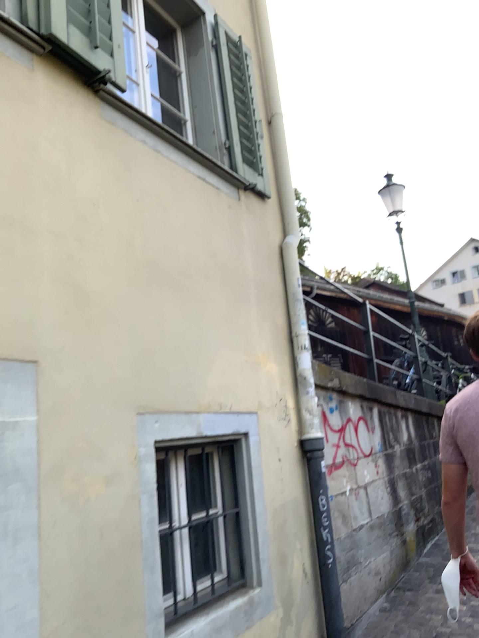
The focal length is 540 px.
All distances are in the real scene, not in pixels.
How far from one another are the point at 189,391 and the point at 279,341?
1.06m

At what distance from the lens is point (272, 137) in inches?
156

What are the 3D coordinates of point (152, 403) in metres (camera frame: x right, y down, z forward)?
(-0.38, 0.38, 2.33)

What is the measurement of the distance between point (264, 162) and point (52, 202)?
2050 millimetres

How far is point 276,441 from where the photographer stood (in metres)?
3.20

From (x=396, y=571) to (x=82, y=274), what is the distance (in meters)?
4.10

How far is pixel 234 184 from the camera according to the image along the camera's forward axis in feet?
11.2

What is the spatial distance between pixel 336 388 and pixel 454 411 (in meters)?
2.33

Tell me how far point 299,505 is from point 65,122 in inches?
95.9

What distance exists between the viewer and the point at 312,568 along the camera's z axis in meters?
3.23

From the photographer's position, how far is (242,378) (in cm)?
302

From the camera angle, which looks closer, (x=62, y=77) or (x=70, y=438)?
(x=70, y=438)

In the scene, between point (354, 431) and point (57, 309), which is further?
point (354, 431)

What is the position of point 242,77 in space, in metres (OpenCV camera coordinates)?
(0.01, -1.67, 3.73)

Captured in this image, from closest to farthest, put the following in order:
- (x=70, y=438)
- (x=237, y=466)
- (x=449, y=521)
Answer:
1. (x=70, y=438)
2. (x=449, y=521)
3. (x=237, y=466)

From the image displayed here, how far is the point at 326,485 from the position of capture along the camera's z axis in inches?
140

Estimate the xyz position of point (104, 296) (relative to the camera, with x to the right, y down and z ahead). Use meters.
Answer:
(-0.56, -0.08, 2.20)

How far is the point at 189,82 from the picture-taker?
3.46 m

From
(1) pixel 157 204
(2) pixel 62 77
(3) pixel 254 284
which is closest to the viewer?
(2) pixel 62 77

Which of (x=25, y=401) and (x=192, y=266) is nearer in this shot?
(x=25, y=401)

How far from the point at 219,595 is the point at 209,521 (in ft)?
1.15

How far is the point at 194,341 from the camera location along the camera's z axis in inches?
106

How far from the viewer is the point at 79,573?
6.01 feet
